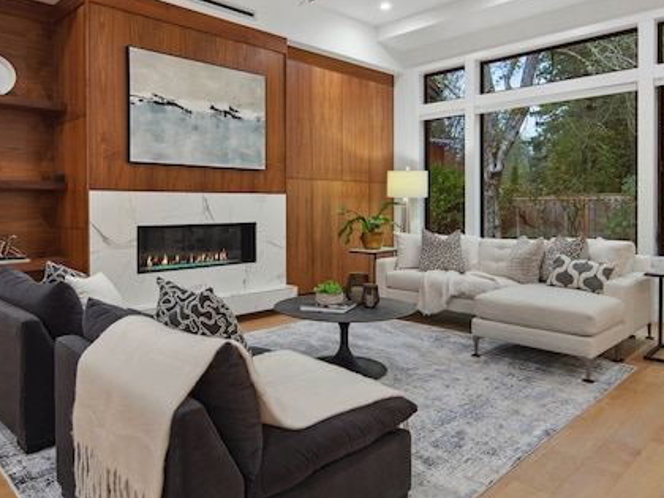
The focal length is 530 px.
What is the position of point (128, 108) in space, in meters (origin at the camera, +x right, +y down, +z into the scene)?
(-1.75, -1.21, 4.46)

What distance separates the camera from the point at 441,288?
4.95 meters

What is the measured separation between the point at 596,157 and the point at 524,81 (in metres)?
1.22

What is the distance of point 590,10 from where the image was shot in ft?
18.3

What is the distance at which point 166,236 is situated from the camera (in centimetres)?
495

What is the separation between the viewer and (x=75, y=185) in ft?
14.5

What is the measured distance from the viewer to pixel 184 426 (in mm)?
1390

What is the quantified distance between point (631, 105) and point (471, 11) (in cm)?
189

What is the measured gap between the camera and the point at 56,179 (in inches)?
179

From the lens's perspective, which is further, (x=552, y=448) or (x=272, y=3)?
(x=272, y=3)

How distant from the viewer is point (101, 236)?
4.35 metres

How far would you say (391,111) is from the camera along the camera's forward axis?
737 cm

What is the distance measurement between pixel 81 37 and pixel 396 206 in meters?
4.36

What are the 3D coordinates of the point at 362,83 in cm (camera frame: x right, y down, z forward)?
(39, -217, 690)

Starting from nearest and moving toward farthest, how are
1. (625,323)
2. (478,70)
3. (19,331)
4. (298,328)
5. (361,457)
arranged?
(361,457) → (19,331) → (625,323) → (298,328) → (478,70)

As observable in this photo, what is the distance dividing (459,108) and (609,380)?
4098mm

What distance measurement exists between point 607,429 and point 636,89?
385 centimetres

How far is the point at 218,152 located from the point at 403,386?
9.63 ft

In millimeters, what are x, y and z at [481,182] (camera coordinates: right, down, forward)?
(1848, -833, 6719)

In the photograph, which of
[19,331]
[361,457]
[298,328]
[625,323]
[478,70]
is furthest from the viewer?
[478,70]

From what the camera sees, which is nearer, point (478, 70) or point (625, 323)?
point (625, 323)

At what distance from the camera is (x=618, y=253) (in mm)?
4373

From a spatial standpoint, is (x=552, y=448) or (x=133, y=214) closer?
(x=552, y=448)
